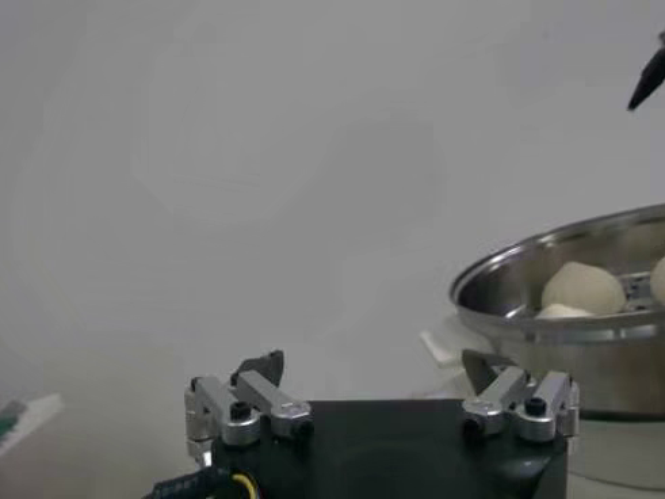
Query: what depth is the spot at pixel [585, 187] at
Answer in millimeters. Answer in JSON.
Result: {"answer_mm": 653}
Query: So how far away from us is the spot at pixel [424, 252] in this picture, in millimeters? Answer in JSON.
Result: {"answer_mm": 674}
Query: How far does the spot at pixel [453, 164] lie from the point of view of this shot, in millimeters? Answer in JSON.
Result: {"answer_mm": 656}
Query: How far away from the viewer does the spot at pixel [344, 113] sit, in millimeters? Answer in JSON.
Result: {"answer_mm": 654}
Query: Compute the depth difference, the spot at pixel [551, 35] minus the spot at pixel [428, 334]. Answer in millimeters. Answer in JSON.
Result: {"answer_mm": 220}
